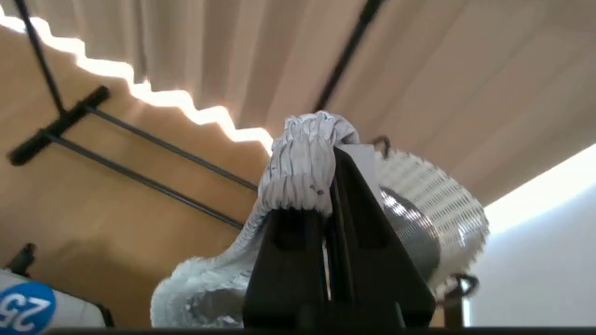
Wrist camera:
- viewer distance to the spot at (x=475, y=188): 1011 millimeters.
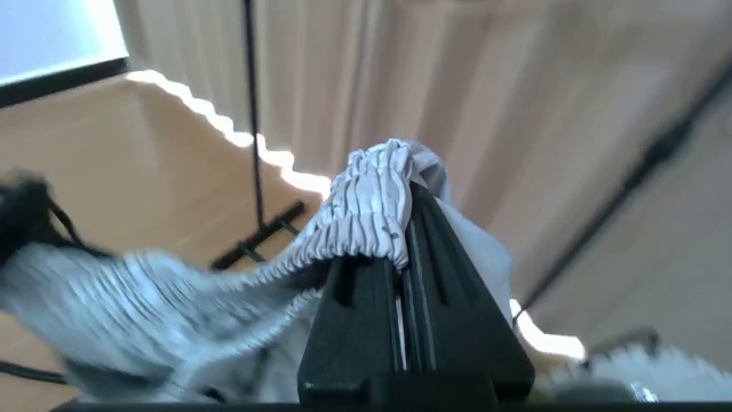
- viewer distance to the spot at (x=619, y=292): 909 millimeters.
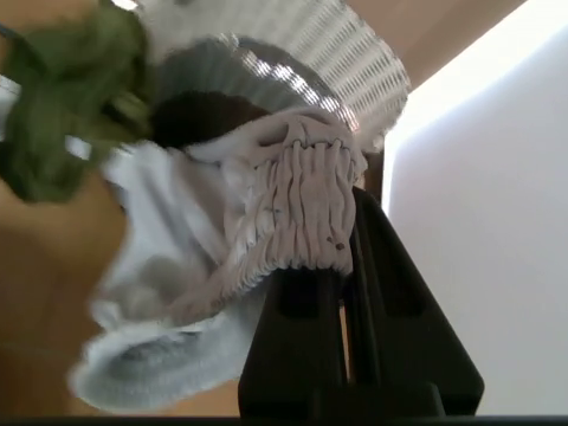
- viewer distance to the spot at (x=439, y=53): 852 millimeters.
